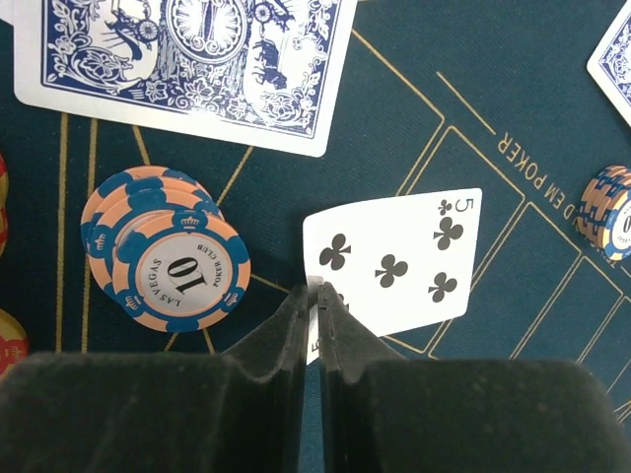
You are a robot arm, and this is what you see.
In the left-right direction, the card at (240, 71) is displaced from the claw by 21 millimetres to the left.
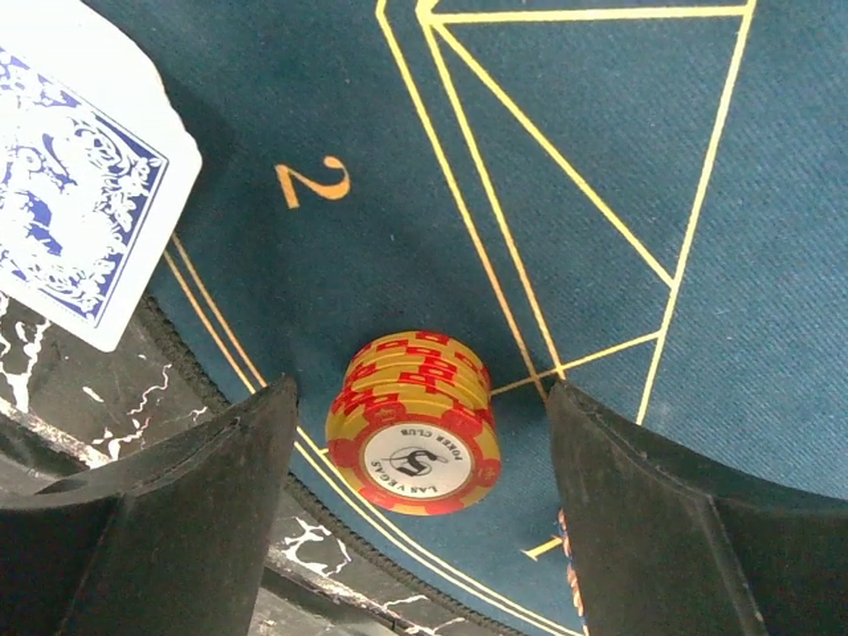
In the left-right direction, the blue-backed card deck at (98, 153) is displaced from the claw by 60 millimetres to the left.
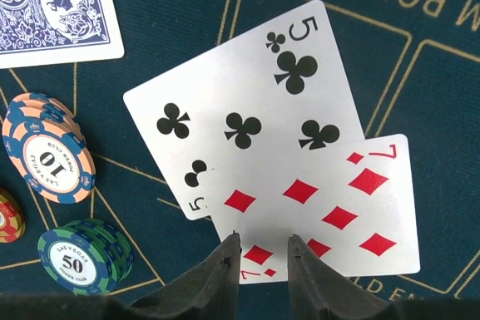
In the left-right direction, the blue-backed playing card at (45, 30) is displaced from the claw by 89 millimetres to the left.
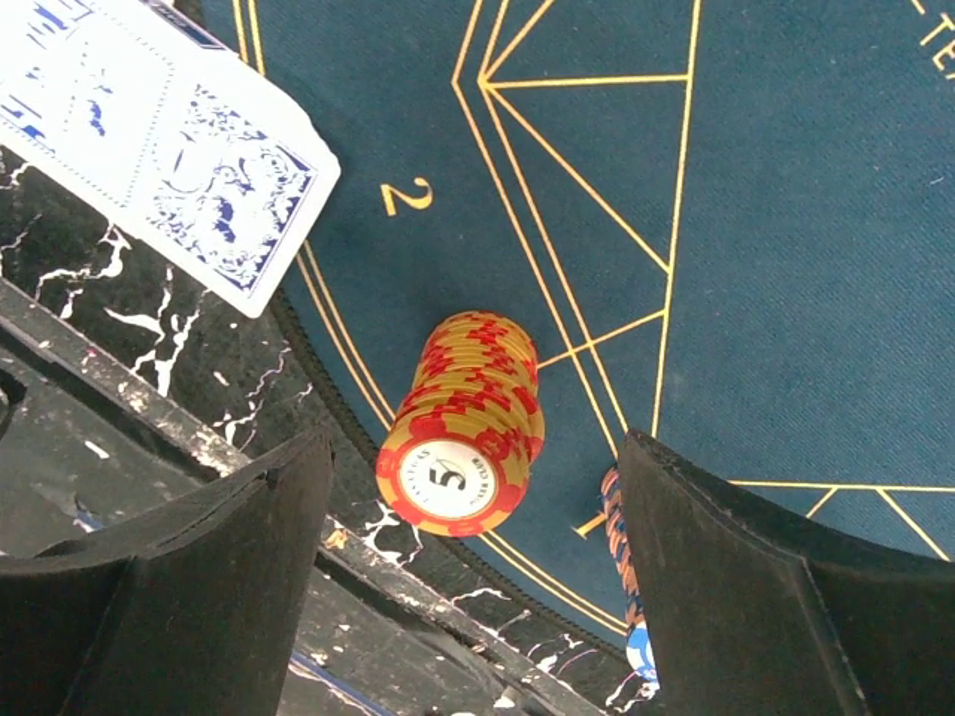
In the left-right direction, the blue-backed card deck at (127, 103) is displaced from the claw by 102 millimetres to the left.
